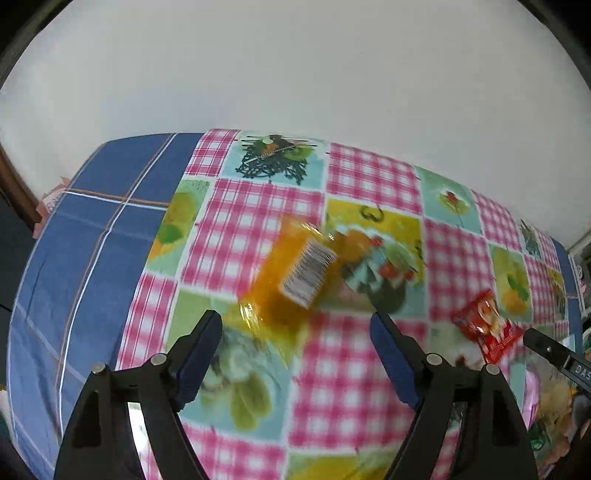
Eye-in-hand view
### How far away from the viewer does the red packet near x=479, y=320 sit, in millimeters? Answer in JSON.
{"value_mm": 169}

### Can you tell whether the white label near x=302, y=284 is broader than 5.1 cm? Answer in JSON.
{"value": false}

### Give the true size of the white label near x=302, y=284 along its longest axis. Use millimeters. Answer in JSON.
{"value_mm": 46}

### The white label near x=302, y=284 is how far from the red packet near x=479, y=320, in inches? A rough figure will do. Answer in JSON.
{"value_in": 8}

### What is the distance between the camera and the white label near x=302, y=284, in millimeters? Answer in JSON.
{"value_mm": 155}

